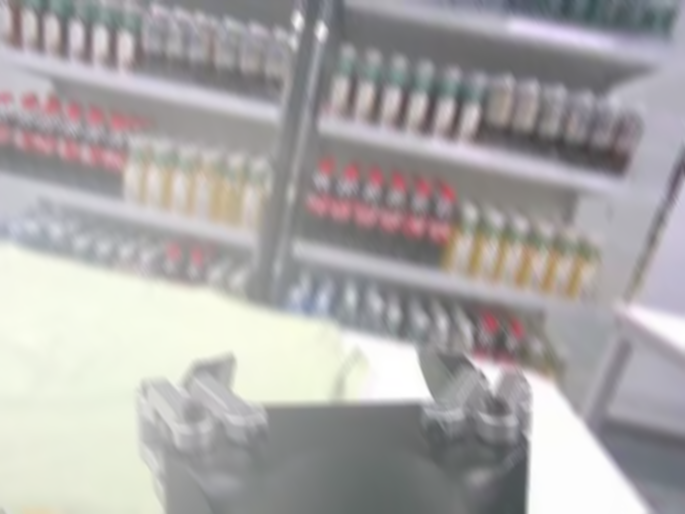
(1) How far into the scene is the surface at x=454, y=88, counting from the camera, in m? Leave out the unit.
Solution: 1.09
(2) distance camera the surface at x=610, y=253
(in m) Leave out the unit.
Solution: 1.38
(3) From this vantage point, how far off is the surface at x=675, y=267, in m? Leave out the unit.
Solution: 1.73
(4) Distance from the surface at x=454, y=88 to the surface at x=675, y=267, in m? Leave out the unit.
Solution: 1.22
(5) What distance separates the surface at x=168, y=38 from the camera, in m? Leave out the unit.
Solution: 1.12
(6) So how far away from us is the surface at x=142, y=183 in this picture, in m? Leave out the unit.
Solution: 1.13
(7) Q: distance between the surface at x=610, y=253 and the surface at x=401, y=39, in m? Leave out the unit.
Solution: 0.85
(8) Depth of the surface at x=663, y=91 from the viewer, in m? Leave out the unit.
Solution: 1.23
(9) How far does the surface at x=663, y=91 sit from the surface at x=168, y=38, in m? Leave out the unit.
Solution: 1.27
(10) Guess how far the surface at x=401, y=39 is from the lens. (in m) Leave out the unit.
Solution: 1.21
